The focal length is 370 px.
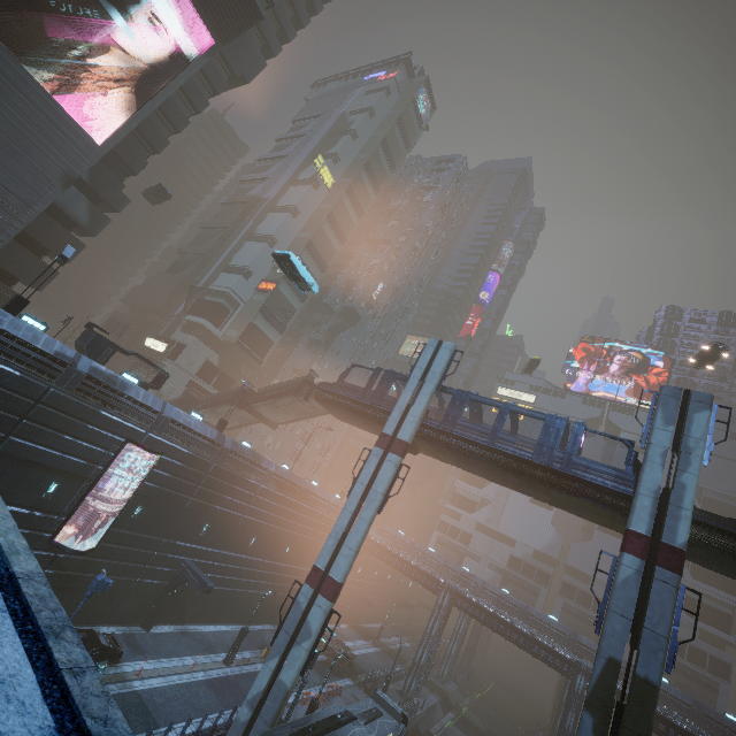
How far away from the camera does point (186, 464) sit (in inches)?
1042

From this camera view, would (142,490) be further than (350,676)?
No

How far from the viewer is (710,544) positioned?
55.5ft

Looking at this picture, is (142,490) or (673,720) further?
(673,720)

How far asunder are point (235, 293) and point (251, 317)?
4087 millimetres

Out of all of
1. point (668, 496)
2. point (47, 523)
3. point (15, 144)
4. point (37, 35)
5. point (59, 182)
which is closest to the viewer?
point (668, 496)

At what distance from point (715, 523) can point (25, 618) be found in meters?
23.5

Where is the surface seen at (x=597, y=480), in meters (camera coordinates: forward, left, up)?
(19.69, -12.27, -6.00)

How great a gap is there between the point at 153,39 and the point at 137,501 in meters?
48.5

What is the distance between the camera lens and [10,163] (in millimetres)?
23875

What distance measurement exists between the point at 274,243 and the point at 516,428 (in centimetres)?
4093

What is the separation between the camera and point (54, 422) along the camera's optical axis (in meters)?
19.6

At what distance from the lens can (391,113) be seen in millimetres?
63469

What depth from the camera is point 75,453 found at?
815 inches

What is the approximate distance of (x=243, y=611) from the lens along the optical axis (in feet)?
114

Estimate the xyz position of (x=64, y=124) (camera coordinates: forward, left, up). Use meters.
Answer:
(25.50, 21.00, 16.85)

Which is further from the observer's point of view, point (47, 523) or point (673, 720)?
point (673, 720)

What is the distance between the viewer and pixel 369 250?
71750 mm

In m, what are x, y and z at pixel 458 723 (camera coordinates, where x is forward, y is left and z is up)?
(43.03, -10.56, -41.62)

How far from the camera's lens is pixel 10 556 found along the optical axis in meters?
3.68

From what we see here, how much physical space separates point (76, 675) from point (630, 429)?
96316 mm

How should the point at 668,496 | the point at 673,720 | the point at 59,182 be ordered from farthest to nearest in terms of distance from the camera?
the point at 673,720 → the point at 59,182 → the point at 668,496

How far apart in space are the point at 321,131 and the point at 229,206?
20528 millimetres
